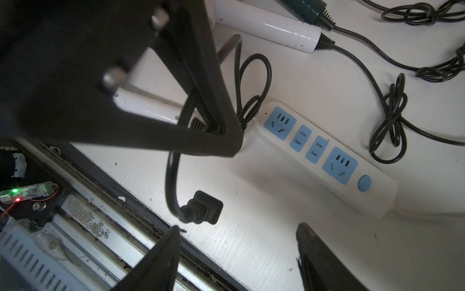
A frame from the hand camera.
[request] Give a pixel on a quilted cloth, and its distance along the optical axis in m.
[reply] I don't see the quilted cloth anywhere in the frame.
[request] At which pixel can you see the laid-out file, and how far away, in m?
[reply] I can't spot any laid-out file.
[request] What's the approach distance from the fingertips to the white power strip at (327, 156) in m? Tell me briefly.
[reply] The white power strip at (327, 156) is 0.120 m ahead.
